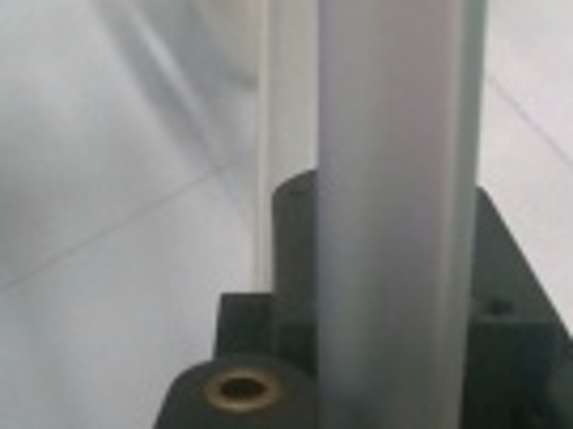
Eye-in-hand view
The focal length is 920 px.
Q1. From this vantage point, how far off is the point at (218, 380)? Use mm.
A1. 78 millimeters

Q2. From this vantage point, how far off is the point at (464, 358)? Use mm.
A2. 83 millimeters

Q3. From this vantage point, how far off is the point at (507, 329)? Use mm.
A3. 83 millimeters

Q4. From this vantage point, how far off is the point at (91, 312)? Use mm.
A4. 292 millimeters

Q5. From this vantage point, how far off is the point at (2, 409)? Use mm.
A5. 279 millimeters

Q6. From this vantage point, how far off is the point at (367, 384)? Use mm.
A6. 76 millimeters

